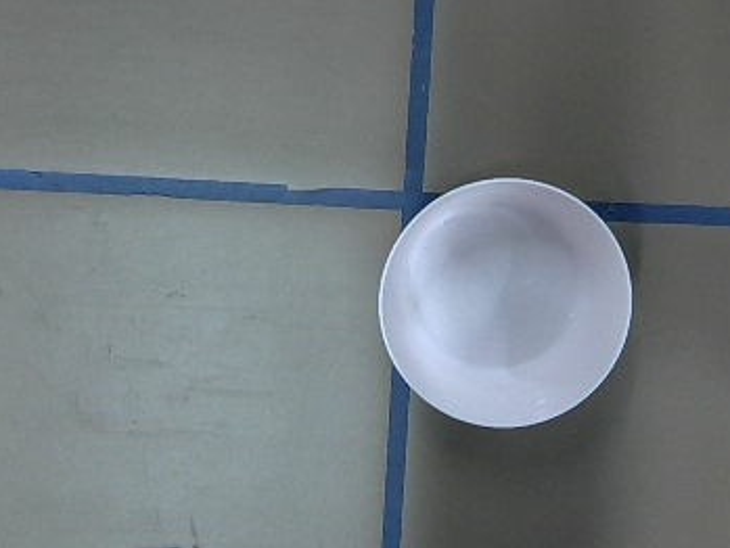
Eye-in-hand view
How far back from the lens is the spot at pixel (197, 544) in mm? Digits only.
530
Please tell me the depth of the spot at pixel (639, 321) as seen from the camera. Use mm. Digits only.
501
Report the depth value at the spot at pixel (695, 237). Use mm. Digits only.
493
